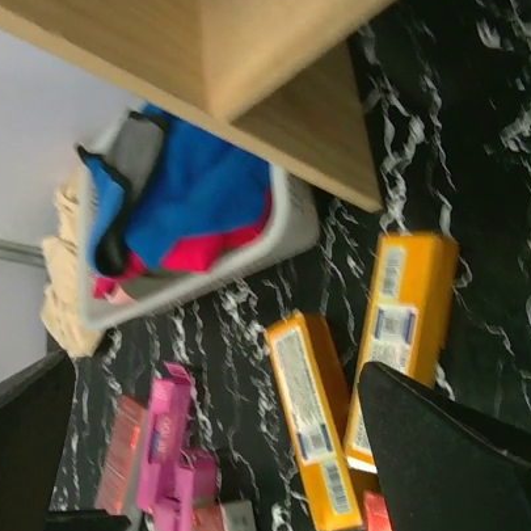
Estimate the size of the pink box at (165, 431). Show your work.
True span ≈ 16.4 cm
Edges: (154, 502), (176, 365)
Span in pixels = √((176 − 154)² + (502 − 365)²) = 139 px
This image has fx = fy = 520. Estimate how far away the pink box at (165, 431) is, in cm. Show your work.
Depth = focal length × true span ÷ span in pixels = 520 × 16.4 ÷ 139 = 61.4 cm
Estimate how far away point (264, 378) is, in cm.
54.9
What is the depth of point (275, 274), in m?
0.560
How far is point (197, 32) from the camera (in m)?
0.349
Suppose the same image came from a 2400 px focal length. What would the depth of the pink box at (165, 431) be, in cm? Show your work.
Depth = focal length × true span ÷ span in pixels = 2400 × 16.4 ÷ 139 = 283.2 cm
